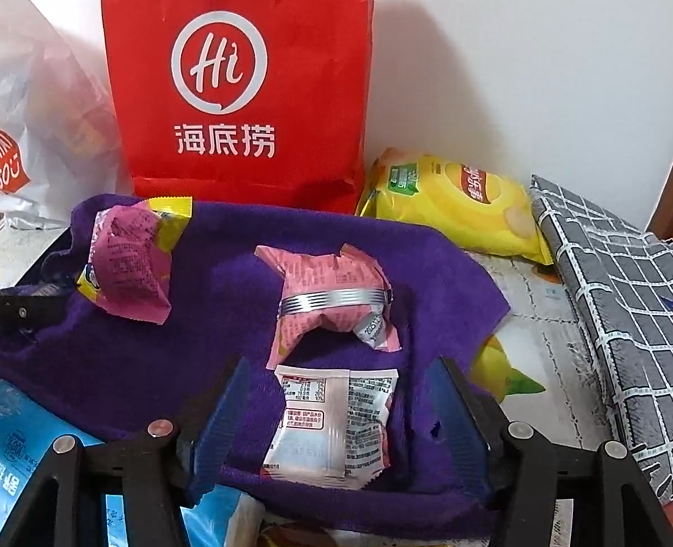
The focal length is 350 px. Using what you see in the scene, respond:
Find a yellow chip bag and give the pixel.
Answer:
(458, 203)

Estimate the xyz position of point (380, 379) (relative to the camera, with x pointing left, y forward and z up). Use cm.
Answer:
(-2.3, 17.6, -5.6)

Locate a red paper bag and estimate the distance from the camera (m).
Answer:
[244, 62], 0.212 m

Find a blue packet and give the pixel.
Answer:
(6, 475)

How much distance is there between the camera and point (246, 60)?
8.29 inches

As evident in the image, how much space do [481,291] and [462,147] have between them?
0.204 m

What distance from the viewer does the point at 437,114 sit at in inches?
13.36

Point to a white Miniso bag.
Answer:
[6,113]

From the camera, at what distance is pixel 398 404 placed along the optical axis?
0.172 meters

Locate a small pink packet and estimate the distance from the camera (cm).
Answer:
(334, 305), 18.4 cm

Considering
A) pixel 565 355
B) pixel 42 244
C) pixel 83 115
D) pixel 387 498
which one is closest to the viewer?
pixel 387 498

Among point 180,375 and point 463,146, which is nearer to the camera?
point 180,375

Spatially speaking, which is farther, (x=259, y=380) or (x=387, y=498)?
(x=259, y=380)

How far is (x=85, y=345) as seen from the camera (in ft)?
0.646

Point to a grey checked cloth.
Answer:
(645,317)

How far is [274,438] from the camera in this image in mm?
155

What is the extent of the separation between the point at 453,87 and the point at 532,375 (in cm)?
29.1

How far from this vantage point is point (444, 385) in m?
0.097

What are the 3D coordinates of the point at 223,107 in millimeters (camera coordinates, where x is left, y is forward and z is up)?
(87, 237, 128)

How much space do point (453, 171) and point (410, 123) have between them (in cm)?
8.0

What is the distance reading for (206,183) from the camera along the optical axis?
286 millimetres

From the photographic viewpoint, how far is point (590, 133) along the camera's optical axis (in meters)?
0.315

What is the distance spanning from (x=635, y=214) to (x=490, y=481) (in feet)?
1.712
